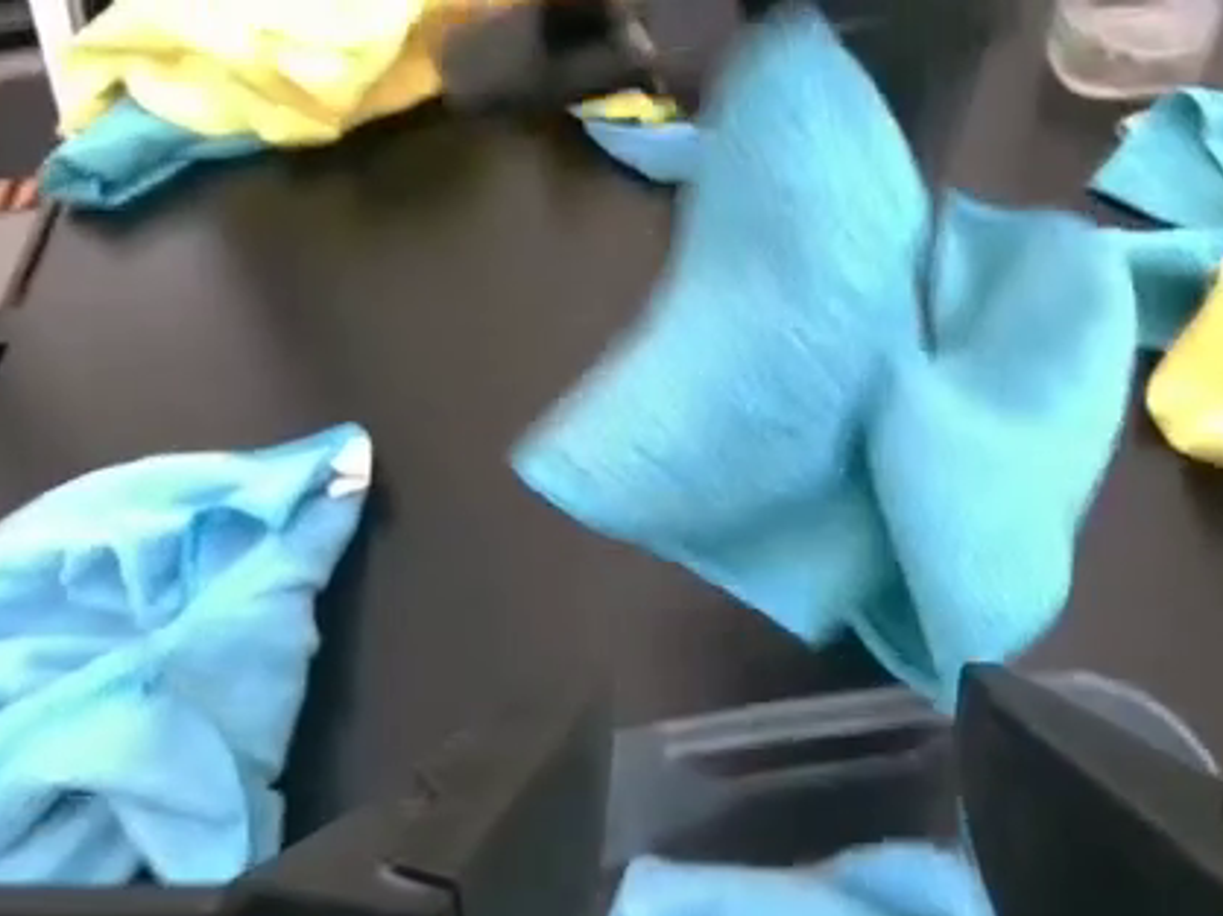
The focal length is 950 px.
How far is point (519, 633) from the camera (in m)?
0.357
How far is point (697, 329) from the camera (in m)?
0.195
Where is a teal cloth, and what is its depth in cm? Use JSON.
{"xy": [130, 150], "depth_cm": 50.2}
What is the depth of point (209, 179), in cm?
52.3
